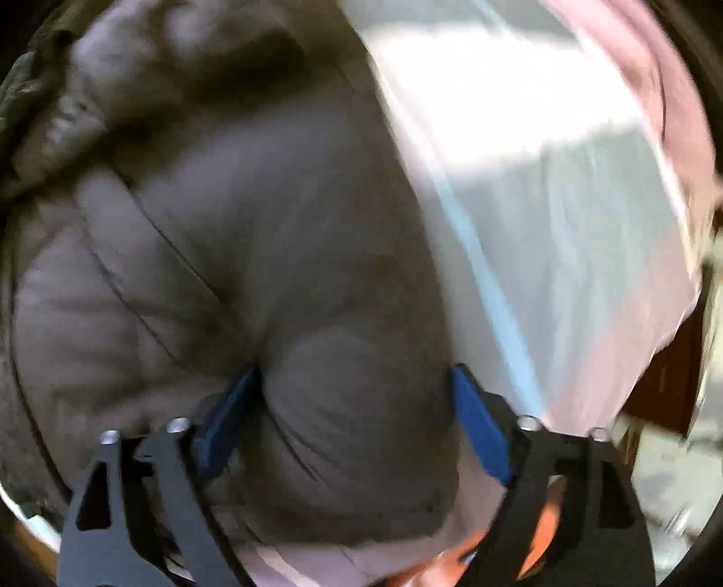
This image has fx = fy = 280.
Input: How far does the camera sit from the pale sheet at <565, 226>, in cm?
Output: 12.4 centimetres.
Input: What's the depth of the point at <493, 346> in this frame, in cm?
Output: 12.4 centimetres.
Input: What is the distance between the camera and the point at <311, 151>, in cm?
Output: 10.0 centimetres.
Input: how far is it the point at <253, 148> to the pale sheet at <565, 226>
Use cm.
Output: 16.5 centimetres.
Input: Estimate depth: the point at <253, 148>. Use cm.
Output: 9.0 centimetres.
